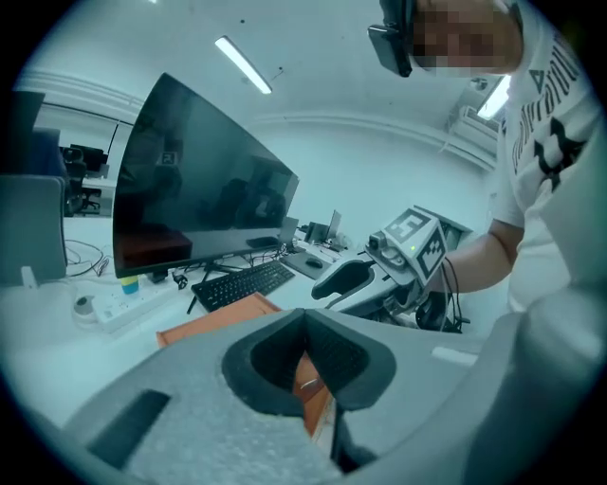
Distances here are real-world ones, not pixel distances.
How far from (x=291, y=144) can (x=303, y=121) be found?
0.590m

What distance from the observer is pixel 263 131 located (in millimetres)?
3301

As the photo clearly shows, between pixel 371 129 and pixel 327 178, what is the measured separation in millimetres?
1369

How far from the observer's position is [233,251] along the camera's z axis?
497mm

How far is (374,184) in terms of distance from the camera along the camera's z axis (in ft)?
7.623

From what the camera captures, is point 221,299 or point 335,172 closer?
point 221,299

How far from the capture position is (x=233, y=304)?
317mm

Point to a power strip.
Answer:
(115, 305)

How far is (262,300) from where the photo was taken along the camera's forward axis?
36.4 centimetres

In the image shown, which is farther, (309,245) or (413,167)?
(413,167)

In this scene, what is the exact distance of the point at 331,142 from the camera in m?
2.598

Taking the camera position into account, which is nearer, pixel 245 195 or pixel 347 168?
pixel 245 195

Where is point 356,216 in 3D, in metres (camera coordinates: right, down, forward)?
(0.943, -0.391, 2.475)

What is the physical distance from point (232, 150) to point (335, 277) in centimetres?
38.6

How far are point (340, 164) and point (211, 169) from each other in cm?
275.8

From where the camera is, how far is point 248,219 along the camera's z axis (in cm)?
50.1

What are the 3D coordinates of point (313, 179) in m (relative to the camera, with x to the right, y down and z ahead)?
(0.195, -1.196, 2.783)

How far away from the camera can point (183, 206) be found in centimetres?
26.8
